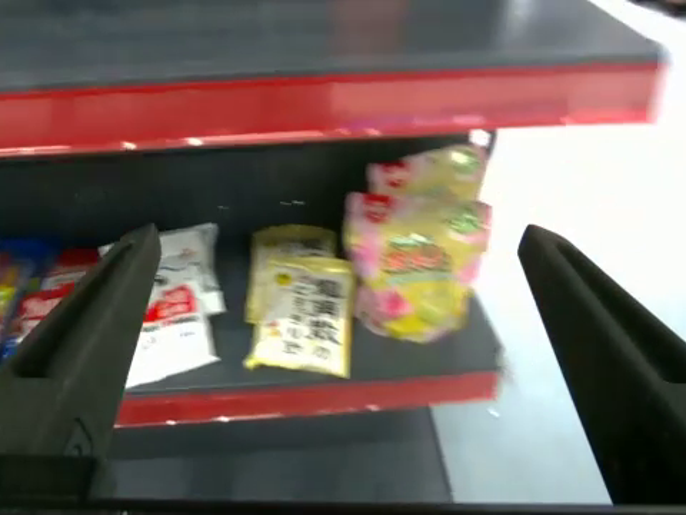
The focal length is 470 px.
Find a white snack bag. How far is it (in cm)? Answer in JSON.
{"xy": [182, 309], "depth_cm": 65.9}
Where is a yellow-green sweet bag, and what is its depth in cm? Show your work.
Position in the image: (419, 245)
Edge pixels: (354, 265), (475, 273)
Apparent size = sqrt((475 - 354)^2 + (273 - 265)^2) = 121 px
Real size ≈ 15.1 cm
Depth = focal length * real size / apparent size = 470 * 15.1 / 121 = 58.7 cm
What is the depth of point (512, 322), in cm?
133.0
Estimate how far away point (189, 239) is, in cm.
72.2
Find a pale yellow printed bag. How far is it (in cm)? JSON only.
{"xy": [303, 299], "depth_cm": 68.6}
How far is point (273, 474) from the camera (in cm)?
93.9
